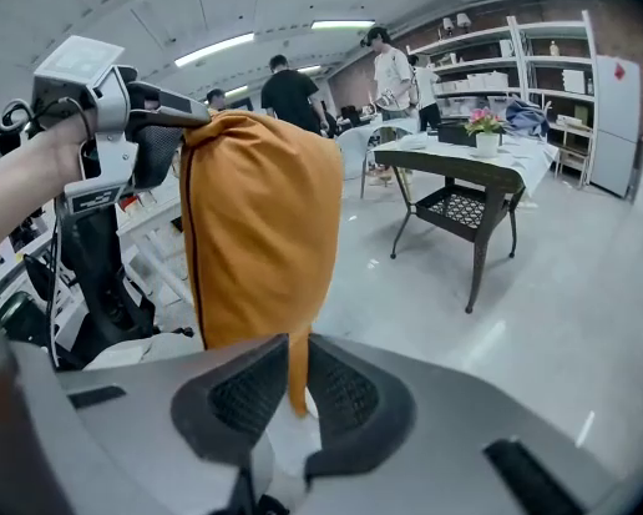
What's the camera depth reading for pixel column 349, row 256? Measure in meters. Just the number.
Answer:
1.31
What's the camera-distance offset of pixel column 247, row 76 beyond pixel column 380, row 306? Measure in meters. Just the number.
Answer:
2.51
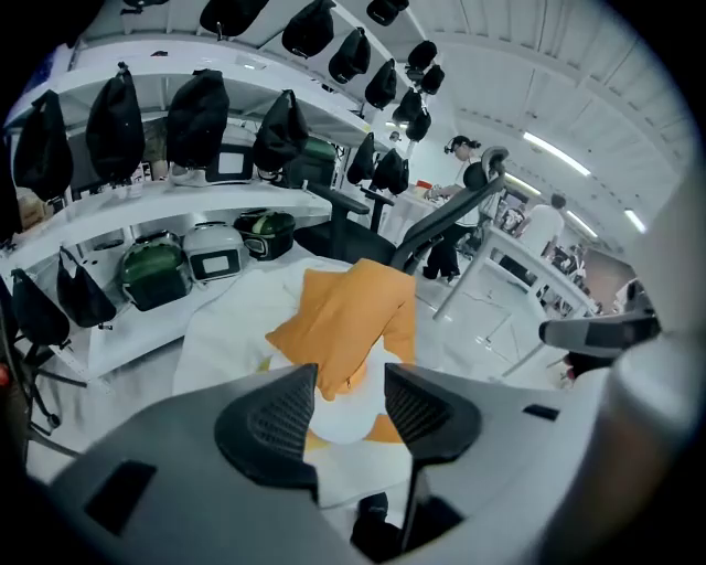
What's the camera depth reading for pixel column 223, row 183? Measure in meters. Just the number.
Answer:
0.50
